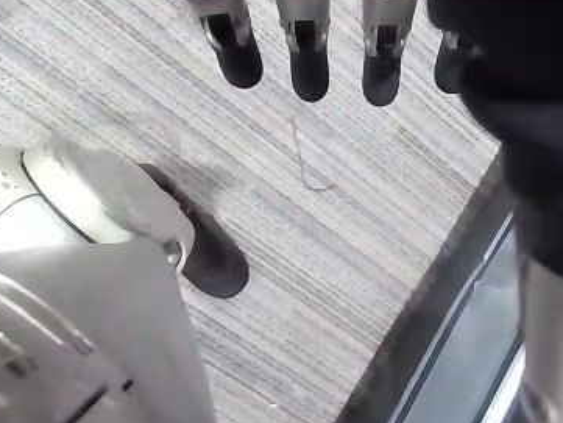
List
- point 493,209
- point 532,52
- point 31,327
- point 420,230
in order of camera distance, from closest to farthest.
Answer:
point 532,52 → point 31,327 → point 493,209 → point 420,230

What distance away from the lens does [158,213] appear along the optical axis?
1.146 feet

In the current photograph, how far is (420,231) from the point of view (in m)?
0.640

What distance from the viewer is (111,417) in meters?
0.116

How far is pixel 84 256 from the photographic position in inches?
7.71

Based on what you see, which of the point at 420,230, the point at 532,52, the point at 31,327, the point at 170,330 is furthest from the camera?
the point at 420,230

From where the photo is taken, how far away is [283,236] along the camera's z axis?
61.2cm

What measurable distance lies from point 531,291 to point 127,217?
0.232 m

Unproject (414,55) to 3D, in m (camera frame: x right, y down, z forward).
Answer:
(0.191, -0.226, 0.659)

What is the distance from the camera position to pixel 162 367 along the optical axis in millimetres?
165

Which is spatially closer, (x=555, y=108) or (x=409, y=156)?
(x=555, y=108)

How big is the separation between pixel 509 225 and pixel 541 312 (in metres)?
0.487

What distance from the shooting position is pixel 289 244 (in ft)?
2.010

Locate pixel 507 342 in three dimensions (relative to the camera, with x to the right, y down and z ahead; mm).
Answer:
(254, 148, 502)

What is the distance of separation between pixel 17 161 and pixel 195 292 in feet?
1.158

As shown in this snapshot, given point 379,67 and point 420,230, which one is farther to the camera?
point 420,230

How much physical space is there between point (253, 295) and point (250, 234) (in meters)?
0.075

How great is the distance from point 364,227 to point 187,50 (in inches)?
12.26

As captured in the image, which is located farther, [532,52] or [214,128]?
[214,128]

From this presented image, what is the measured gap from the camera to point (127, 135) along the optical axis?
0.590 meters

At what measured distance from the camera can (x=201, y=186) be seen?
0.601 meters

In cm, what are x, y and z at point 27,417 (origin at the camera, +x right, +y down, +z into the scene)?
(-4.5, 3.7, 9.6)

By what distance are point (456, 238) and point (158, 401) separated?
22.55 inches
